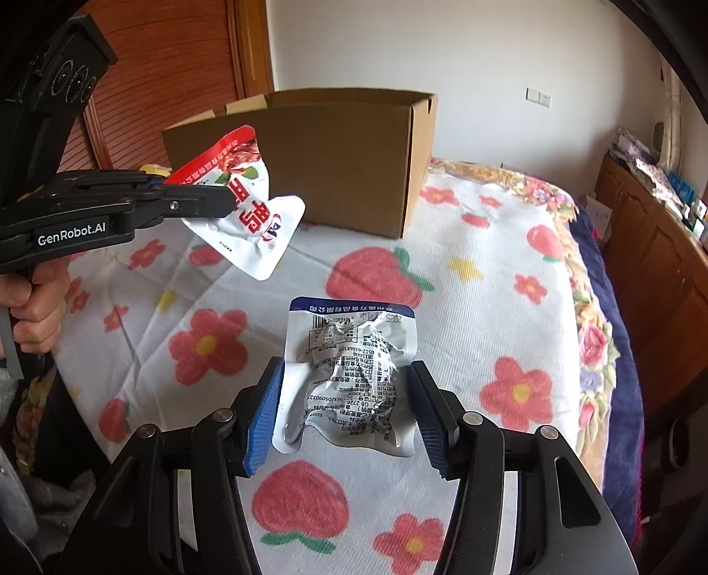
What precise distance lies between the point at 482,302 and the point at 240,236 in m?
0.181

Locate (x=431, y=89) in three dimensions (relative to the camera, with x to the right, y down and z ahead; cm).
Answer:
(56.5, -135.7, 137.4)

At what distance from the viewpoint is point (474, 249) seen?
0.238 m

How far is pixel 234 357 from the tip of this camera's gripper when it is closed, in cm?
8.4

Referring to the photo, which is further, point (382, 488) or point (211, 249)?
point (211, 249)

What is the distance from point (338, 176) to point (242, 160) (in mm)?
99

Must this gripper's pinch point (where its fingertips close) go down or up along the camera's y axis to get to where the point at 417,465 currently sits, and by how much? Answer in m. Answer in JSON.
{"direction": "down", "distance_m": 0.053}

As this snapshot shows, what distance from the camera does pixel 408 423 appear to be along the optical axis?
96 millimetres

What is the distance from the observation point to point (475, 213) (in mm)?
284

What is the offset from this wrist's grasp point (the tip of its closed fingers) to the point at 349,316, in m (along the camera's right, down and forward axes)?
(0.000, -0.025, 0.001)

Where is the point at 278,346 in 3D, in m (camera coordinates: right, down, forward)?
(-0.044, 0.035, 0.172)

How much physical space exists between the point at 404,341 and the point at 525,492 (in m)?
0.084

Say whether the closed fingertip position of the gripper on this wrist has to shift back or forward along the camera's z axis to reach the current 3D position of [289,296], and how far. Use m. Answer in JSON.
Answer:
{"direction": "forward", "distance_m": 0.073}

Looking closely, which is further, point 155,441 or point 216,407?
point 216,407

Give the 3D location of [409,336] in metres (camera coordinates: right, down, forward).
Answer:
(0.029, 0.020, 0.124)

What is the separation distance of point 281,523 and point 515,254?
0.287 metres

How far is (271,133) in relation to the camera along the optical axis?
0.206 metres

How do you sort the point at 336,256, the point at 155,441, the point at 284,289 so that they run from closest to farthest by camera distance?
the point at 155,441
the point at 284,289
the point at 336,256

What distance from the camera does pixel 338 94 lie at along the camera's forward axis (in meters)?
0.351

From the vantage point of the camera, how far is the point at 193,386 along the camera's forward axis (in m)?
0.149

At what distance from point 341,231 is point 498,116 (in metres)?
1.829

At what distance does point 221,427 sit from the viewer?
68 millimetres

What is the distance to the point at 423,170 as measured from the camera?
0.958ft

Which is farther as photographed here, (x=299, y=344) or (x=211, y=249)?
(x=211, y=249)

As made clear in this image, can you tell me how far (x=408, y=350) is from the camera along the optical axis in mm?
119

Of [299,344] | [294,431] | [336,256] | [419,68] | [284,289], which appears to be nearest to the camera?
[294,431]

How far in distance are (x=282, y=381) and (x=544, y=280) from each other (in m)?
0.240
